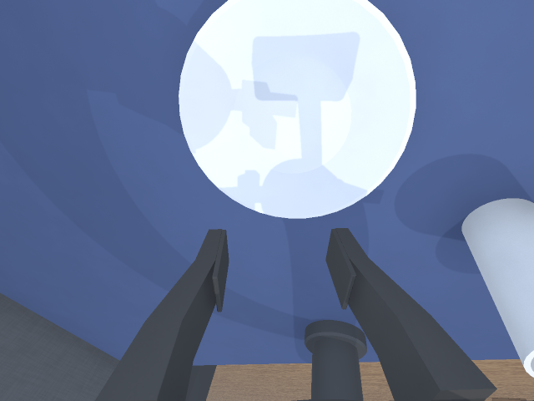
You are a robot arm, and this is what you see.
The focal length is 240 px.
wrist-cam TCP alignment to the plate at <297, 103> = 0.019 m right, then 0.055 m up
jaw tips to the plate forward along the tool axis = 0.089 m
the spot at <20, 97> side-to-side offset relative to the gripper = 0.226 m left
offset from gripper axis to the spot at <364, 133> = 0.066 m right, then 0.036 m up
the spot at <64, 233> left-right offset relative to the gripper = 0.289 m left
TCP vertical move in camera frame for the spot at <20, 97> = up
